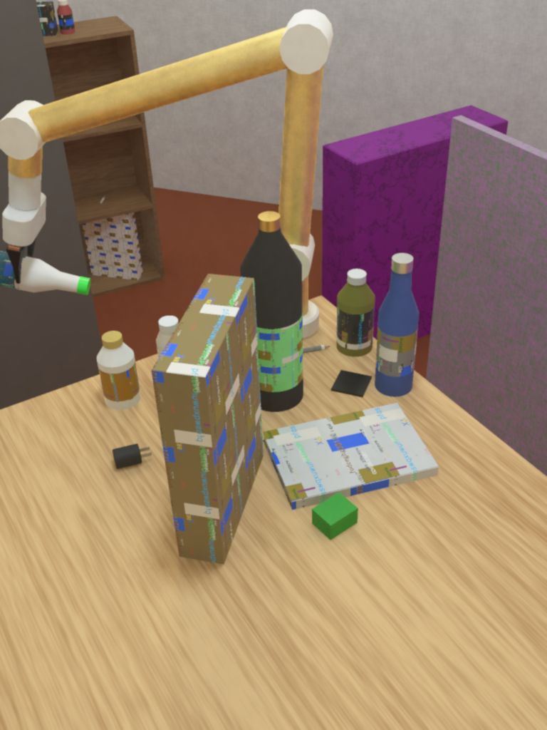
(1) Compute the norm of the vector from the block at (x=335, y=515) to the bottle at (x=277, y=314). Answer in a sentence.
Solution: The vector from the block at (x=335, y=515) to the bottle at (x=277, y=314) has a length of 0.29 m.
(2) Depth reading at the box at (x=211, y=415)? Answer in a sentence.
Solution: The box at (x=211, y=415) lies at roughly 0.90 m from the camera.
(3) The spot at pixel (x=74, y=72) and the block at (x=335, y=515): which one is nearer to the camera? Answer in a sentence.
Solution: Looking at the spot at pixel (x=74, y=72) and the block at (x=335, y=515), the camera sits closer to the block at (x=335, y=515).
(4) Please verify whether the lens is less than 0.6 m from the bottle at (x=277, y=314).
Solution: No
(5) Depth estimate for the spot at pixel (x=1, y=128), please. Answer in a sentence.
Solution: The estimated depth of the spot at pixel (x=1, y=128) from the camera is 1.27 m.
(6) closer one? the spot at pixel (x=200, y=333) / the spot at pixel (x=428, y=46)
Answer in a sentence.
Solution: In the comparison between the spot at pixel (x=200, y=333) and the spot at pixel (x=428, y=46), the closer to the camera is the spot at pixel (x=200, y=333).
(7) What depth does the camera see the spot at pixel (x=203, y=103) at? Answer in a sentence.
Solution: The picture puts the spot at pixel (x=203, y=103) at a depth of 3.67 m.
